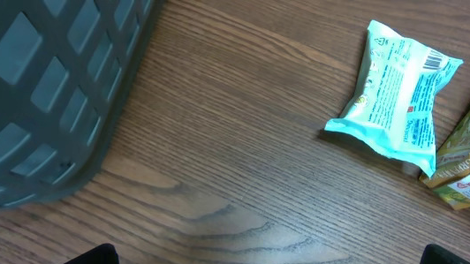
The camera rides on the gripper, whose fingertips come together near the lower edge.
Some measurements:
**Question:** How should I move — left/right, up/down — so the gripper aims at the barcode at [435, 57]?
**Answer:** Move 14.4 cm to the right and 4.4 cm up.

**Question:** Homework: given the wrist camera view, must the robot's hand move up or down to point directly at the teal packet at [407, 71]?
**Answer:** That's a move up.

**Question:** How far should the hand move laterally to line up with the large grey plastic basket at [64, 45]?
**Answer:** 8.5 cm to the left to line up with the large grey plastic basket at [64, 45].

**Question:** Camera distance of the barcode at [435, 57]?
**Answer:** That's 24.0 cm.

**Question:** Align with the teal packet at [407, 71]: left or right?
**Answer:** I'd say right.

